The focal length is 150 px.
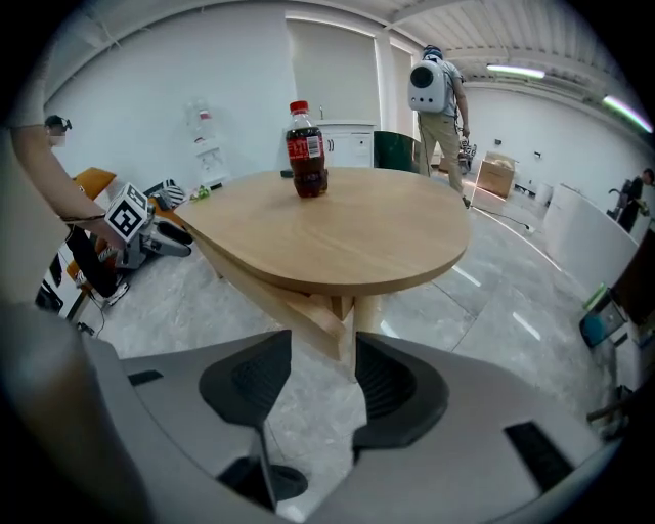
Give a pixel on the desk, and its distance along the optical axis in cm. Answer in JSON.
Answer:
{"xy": [348, 241], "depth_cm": 15.0}

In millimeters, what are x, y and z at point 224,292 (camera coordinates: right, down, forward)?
(-517, 171, 711)

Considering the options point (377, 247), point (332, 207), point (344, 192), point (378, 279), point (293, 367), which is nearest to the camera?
point (378, 279)

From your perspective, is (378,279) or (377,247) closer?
(378,279)

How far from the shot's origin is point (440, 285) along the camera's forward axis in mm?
611

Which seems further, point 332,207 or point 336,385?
point 336,385

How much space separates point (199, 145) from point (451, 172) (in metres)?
2.370

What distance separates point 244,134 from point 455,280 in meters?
2.241

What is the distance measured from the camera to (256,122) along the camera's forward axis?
4.296 ft

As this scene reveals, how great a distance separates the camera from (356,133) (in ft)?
4.829

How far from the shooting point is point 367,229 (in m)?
0.162

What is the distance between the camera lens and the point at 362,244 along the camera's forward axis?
14.4 cm

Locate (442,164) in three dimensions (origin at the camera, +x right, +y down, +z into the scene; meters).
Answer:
(2.522, -2.033, 2.546)

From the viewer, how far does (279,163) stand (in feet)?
5.578

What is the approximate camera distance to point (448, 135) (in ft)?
2.861

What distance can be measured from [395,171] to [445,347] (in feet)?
1.975

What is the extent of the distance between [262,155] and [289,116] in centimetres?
57.2

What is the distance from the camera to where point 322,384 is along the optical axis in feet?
1.284
